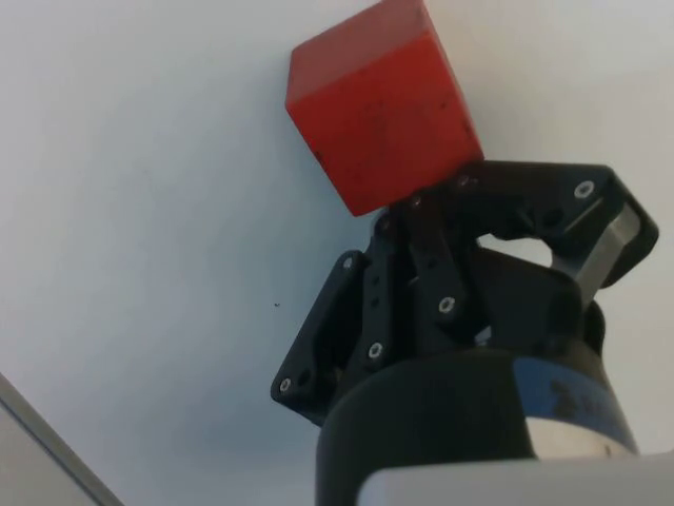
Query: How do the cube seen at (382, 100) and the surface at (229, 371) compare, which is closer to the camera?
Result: cube seen at (382, 100)
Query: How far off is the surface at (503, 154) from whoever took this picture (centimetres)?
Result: 26.8
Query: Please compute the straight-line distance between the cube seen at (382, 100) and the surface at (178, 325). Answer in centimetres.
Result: 18.5
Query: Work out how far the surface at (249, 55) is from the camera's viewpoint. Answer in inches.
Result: 9.6
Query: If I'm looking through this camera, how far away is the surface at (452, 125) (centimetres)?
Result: 20.4
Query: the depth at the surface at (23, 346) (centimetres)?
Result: 34.8
